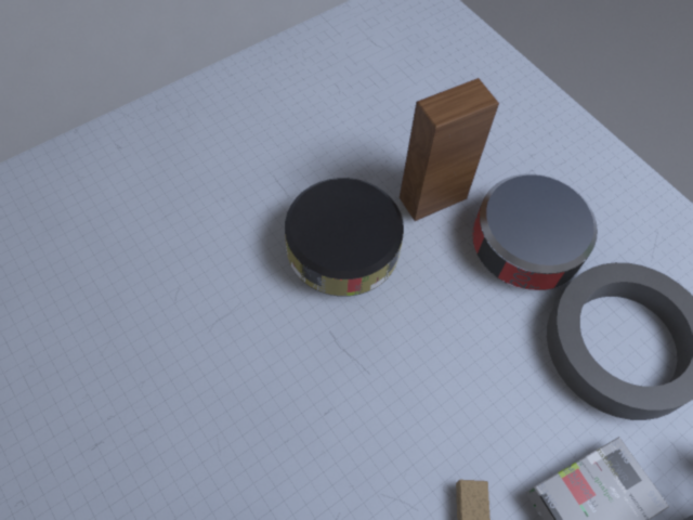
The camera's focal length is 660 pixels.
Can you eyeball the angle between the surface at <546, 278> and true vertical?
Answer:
1 deg.
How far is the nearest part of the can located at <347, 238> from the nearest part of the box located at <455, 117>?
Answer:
17 millimetres.
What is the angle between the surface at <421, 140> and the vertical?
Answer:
0 deg.
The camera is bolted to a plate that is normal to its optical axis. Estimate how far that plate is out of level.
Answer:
29 deg.
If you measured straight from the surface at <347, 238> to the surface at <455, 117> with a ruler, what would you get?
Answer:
110 millimetres.
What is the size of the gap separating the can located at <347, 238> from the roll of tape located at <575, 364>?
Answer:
115 millimetres.
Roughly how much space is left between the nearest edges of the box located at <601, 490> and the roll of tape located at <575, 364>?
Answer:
20 millimetres.
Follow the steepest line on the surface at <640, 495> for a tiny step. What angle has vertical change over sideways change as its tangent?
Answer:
0 deg.
